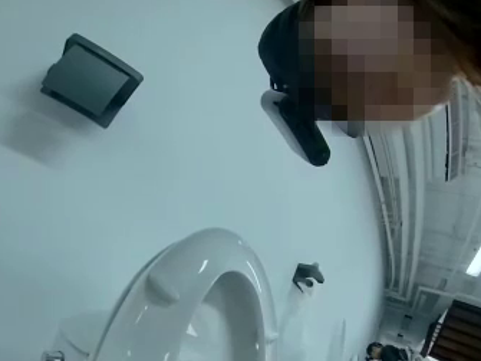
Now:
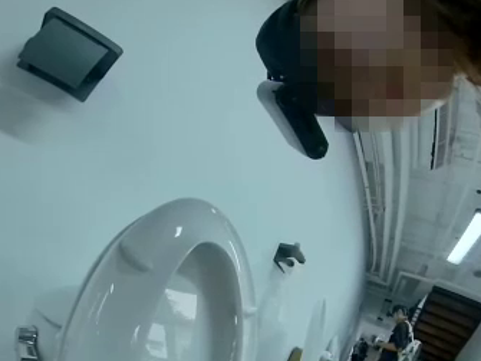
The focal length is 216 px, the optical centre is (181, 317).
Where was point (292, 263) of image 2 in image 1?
[311, 283]
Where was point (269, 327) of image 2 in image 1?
[289, 348]
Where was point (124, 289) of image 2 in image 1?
[151, 320]
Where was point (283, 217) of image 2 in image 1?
[302, 237]
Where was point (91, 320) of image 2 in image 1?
[120, 350]
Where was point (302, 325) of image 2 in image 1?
[322, 346]
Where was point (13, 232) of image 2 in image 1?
[39, 255]
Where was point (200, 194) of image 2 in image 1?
[220, 218]
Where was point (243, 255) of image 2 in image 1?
[265, 281]
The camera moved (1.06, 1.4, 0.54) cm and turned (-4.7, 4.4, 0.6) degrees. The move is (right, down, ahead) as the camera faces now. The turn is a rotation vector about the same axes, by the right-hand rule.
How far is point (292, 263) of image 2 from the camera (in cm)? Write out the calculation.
Match in image 1: (311, 283)
Lens distortion: too large to triangulate
Depth by eye: about 94.8 cm
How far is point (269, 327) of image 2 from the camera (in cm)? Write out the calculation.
Match in image 1: (289, 348)
Lens distortion: too large to triangulate
Depth by eye: about 119.4 cm
